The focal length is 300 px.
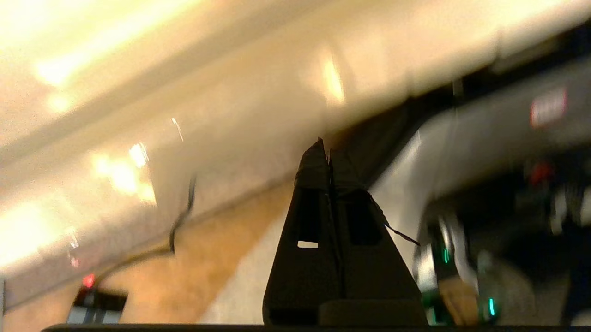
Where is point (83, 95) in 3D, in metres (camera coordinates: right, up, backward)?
(-0.320, 0.110, -0.449)

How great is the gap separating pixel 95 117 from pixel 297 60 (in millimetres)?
327

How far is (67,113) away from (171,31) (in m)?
0.213

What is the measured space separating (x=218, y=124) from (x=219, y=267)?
333 millimetres

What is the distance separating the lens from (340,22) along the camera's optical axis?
448 mm

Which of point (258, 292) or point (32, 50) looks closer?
point (32, 50)

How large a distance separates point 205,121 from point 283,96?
13.6cm

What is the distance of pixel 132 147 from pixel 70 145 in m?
0.095

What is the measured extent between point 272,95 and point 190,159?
0.186 m

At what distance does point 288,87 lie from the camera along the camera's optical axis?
48.5 centimetres

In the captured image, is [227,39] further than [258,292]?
No

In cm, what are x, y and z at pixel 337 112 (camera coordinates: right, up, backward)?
(6.8, 9.6, -51.1)

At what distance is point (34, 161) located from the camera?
19.48 inches

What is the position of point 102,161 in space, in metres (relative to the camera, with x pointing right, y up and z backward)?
(-0.332, 0.013, -0.512)

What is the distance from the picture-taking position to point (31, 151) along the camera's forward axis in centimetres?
48.5

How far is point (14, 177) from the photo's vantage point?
507mm

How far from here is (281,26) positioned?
43.7 centimetres

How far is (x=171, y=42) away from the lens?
1.393ft

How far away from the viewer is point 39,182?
1.700 ft

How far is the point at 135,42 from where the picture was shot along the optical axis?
418 mm

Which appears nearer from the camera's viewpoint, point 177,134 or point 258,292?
point 177,134
